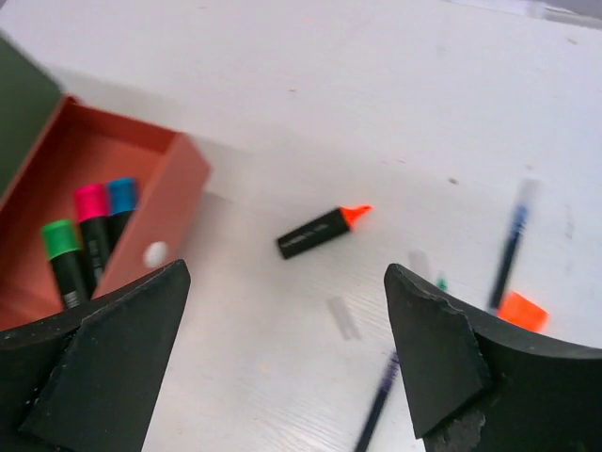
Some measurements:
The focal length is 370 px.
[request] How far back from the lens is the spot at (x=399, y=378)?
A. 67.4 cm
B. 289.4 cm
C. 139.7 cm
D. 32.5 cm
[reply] D
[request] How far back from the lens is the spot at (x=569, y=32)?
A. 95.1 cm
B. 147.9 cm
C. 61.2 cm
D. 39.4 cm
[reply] D
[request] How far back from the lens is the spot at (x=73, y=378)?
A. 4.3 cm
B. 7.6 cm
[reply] B
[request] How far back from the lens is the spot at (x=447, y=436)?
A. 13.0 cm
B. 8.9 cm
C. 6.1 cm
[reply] B
